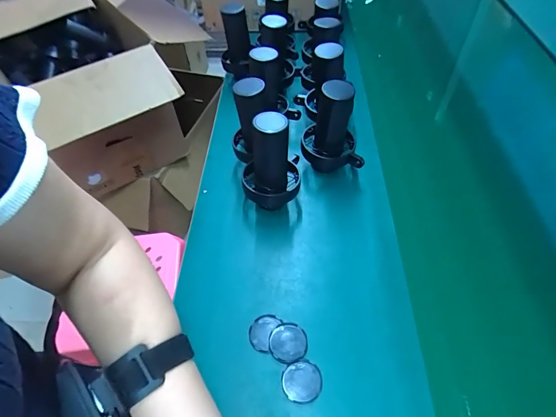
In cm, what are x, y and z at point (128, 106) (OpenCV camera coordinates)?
(-35.1, -23.9, 81.7)

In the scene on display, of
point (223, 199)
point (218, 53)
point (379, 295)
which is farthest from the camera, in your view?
point (218, 53)

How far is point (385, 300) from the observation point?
51.3cm

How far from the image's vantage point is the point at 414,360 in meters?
0.465

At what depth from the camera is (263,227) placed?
60.1 cm

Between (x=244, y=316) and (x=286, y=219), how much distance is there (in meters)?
0.182

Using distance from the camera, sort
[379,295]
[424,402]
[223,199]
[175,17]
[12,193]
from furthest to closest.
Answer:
[175,17]
[223,199]
[379,295]
[424,402]
[12,193]

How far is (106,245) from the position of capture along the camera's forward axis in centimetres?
27.6

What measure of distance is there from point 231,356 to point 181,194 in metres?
0.818

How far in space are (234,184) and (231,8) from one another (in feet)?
1.332

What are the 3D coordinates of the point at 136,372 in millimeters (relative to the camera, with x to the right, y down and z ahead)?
(-105, 122, 259)

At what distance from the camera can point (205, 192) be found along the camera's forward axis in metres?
0.650

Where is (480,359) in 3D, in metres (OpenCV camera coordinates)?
(0.880, 0.657, 1.509)

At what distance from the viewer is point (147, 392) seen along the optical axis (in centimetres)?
25.7

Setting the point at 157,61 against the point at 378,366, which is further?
the point at 157,61

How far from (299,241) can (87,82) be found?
0.657 metres

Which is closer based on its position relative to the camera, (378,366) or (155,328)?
(155,328)

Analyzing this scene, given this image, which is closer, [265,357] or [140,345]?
[140,345]

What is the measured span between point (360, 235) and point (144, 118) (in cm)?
73.4

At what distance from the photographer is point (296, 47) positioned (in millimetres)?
867

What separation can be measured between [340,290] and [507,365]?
4.575ft

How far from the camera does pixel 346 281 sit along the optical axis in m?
0.532

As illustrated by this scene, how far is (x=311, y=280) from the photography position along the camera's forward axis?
1.748 ft
